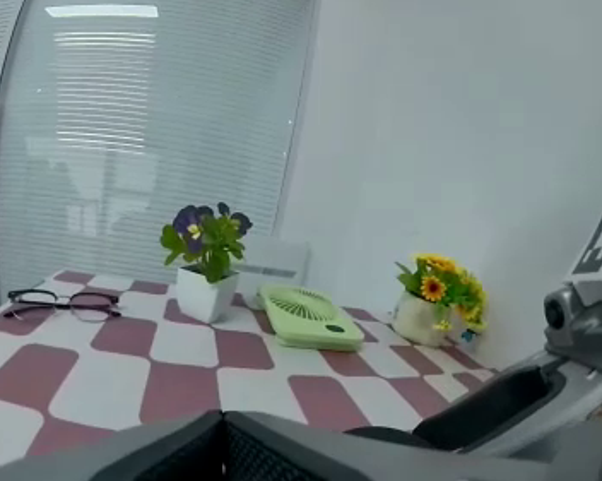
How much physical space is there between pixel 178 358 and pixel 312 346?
0.561 feet

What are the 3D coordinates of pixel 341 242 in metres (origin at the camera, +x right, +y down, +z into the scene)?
(0.151, 0.005, 1.009)

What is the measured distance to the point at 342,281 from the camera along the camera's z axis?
3.162 ft

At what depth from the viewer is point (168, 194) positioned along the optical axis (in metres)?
0.79

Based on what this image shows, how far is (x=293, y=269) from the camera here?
91.8 cm

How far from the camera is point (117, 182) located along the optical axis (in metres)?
0.71

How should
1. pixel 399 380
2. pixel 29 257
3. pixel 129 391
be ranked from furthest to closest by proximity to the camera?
pixel 29 257 → pixel 399 380 → pixel 129 391

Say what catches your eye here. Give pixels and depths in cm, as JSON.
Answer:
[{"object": "potted plant", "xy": [207, 266], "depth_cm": 28.9}, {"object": "green fan", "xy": [312, 317], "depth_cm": 35.3}]

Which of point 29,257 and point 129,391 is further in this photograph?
point 29,257

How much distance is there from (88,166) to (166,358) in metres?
0.81

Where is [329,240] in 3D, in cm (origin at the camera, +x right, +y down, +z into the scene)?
(10.5, -0.1, 99.2)

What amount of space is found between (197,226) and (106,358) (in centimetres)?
18.5

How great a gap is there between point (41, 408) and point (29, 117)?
102.1 cm

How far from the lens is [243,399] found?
0.622 ft

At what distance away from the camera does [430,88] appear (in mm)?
739

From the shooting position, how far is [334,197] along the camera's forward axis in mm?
978

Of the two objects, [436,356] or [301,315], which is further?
[436,356]

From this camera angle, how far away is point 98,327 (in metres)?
0.21
